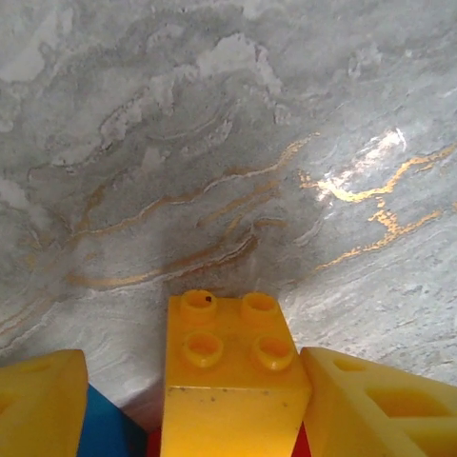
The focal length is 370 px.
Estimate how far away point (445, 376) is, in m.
0.123
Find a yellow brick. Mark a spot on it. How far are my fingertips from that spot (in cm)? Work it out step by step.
Where the fingertips would meet: pixel (190, 369), depth: about 9.3 cm
Yellow brick: pixel (236, 395), depth: about 8.1 cm
Ahead = object depth - fingertip depth = 8.1 - 9.3 = -1.2 cm
Right of the fingertips: about 1.0 cm
Down from the fingertips: about 0.1 cm
Total distance = sqrt(ahead^2 + right^2 + down^2) = sqrt((-1.2)^2 + 1.0^2 + 0.1^2) = 1.6 cm
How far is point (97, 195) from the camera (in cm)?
9.3
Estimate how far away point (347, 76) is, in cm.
8.1
